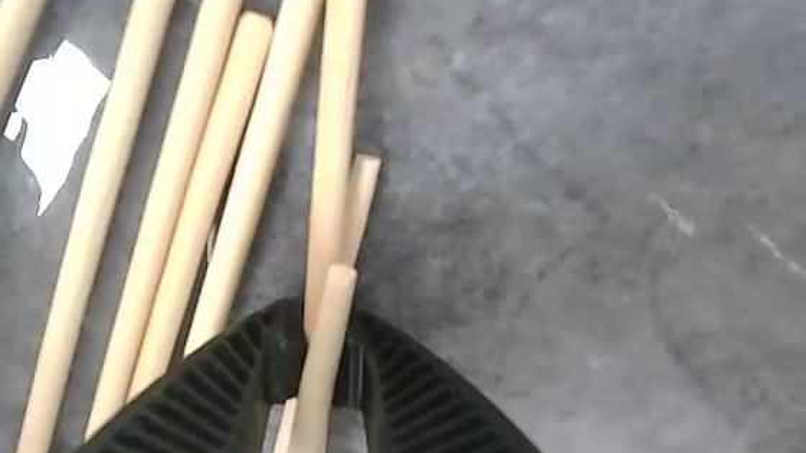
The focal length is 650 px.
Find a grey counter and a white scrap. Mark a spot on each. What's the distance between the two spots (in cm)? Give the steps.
Grey counter: pixel (576, 158), depth ≈ 10.5 cm
White scrap: pixel (59, 108), depth ≈ 10.1 cm
Offset across the image ≈ 8.2 cm
Depth offset = 10.5 − 10.1 = 0.4 cm
Straight-line distance = √(offset across the image² + depth offset²) = √(8.2² + 0.4²) = 8.2 cm
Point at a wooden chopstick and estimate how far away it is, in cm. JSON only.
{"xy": [317, 404], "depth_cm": 10.8}
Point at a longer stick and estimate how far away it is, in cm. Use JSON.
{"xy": [350, 43], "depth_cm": 9.4}
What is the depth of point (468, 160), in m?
0.10
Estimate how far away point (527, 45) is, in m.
0.10
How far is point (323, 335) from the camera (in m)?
0.10
